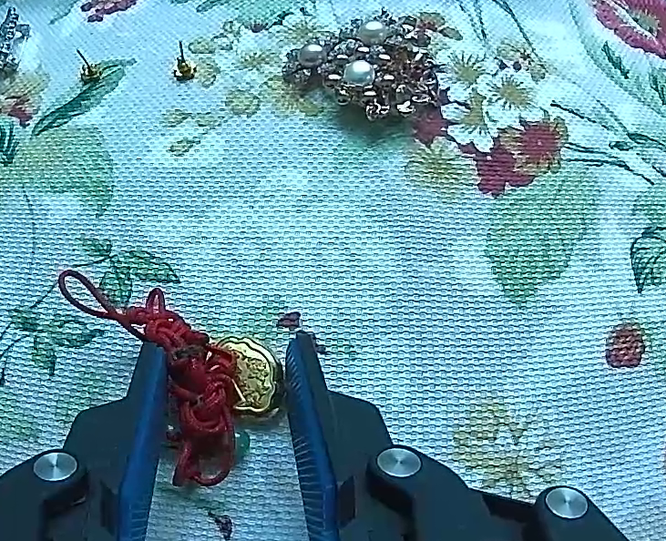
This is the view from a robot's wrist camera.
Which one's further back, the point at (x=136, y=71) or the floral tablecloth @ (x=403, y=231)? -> It would be the point at (x=136, y=71).
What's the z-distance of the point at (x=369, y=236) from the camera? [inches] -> Roughly 5.9 in from the viewpoint.
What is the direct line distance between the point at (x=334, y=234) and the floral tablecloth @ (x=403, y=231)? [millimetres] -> It comes to 18 mm.
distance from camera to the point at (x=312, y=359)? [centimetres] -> Maybe 11.0 cm.
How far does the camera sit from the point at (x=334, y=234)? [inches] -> Somewhere near 5.9 in.
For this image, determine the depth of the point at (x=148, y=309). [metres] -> The depth is 0.131 m.
